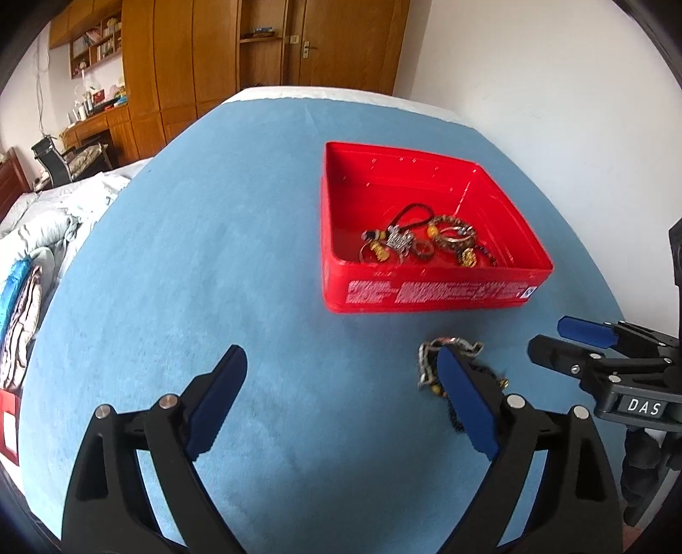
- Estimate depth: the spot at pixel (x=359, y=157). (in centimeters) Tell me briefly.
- It's roughly 34.8 cm from the lens.
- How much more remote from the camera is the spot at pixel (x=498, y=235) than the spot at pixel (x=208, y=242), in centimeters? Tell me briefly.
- It's 5.2 cm deeper.
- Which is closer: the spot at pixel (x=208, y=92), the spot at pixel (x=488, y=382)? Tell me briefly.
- The spot at pixel (x=488, y=382) is closer to the camera.
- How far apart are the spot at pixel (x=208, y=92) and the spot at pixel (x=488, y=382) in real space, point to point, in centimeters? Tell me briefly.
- Straight line: 238.3 cm.
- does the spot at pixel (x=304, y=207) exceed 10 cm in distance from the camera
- Yes
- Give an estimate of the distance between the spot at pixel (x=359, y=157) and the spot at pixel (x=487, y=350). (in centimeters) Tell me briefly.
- ~30.0 cm
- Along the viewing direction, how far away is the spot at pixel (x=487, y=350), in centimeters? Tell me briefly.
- 23.1 cm, roughly.
